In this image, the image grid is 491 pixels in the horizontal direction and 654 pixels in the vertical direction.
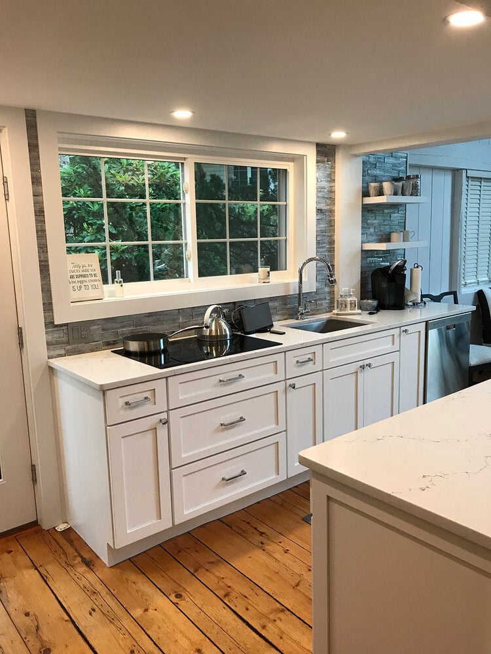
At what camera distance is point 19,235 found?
263 centimetres

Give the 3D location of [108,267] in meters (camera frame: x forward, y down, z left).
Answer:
(3.11, -0.34, 0.78)

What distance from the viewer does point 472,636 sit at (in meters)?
1.15

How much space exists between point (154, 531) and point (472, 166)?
456 cm

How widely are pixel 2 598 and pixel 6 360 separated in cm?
108

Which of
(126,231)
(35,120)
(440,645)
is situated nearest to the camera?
(440,645)

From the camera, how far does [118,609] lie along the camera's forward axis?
7.32 feet

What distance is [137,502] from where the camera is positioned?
8.21 feet

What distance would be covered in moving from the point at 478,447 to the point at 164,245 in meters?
2.30

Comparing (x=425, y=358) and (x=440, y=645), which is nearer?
(x=440, y=645)

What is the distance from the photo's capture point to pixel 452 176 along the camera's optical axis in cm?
523

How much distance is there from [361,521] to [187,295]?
6.89ft

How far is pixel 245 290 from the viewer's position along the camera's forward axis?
352cm

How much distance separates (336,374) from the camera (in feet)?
10.9

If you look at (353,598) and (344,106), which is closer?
(353,598)

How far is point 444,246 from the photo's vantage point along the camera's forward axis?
5.27 metres

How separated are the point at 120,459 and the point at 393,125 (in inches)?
96.1

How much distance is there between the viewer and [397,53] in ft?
6.46

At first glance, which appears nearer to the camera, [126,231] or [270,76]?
[270,76]

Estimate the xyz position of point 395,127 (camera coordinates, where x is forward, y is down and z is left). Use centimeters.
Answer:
(333, -122, -91)

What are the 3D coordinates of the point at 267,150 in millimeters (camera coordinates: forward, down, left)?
(3555, -1152, -143)

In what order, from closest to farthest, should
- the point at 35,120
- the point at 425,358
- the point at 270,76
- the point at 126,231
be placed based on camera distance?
the point at 270,76, the point at 35,120, the point at 126,231, the point at 425,358

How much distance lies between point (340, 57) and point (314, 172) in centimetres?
186
